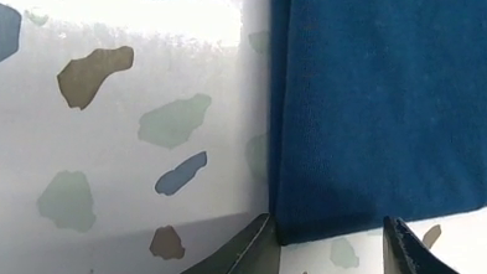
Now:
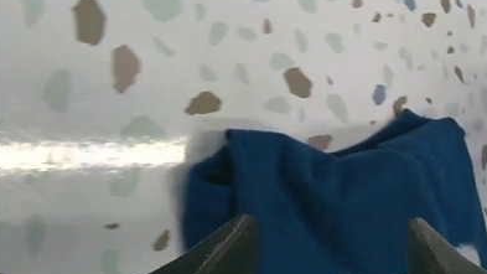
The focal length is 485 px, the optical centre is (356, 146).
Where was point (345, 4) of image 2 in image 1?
out of view
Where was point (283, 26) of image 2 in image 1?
out of view
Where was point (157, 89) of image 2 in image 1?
out of view
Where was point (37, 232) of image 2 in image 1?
out of view
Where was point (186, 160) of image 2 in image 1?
out of view
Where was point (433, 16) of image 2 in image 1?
out of view
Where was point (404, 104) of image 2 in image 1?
out of view
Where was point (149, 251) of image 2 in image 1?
out of view
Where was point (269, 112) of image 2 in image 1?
out of view
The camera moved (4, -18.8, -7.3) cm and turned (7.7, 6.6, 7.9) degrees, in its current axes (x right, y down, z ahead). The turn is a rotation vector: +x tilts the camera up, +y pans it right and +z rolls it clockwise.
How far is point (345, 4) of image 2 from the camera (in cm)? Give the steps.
Same point in image 1: out of view, so can't triangulate
Estimated depth ≈ 30.9 cm
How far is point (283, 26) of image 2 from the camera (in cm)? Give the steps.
Same point in image 1: out of view, so can't triangulate
Estimated depth ≈ 27.2 cm
